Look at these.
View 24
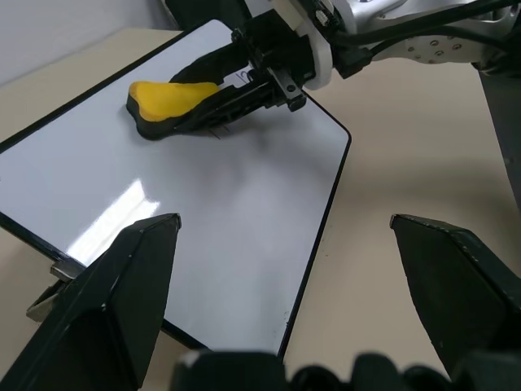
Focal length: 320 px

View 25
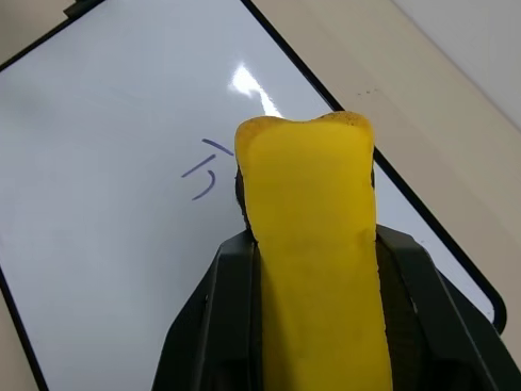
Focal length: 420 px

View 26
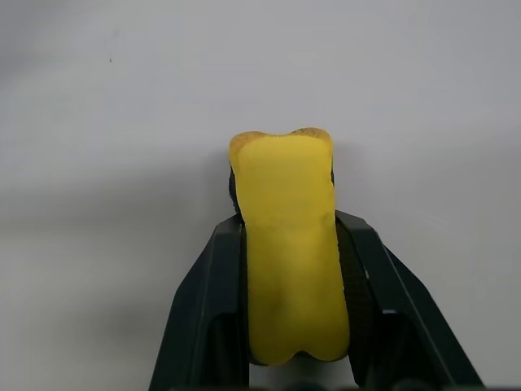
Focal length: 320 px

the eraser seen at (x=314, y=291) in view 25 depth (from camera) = 8 centimetres
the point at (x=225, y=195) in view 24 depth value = 23 centimetres
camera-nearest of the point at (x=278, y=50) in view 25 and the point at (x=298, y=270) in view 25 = the point at (x=298, y=270) in view 25
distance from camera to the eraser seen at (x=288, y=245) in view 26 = 8 centimetres
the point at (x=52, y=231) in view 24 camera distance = 16 centimetres
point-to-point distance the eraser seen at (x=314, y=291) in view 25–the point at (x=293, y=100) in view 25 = 16 centimetres
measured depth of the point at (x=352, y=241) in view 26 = 8 centimetres
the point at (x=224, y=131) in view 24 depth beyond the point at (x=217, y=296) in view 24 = 7 centimetres
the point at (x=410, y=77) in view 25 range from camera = 24 centimetres
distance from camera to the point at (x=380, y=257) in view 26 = 7 centimetres
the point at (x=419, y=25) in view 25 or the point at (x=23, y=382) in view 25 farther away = the point at (x=419, y=25) in view 25
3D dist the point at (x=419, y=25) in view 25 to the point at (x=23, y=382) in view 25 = 30 centimetres
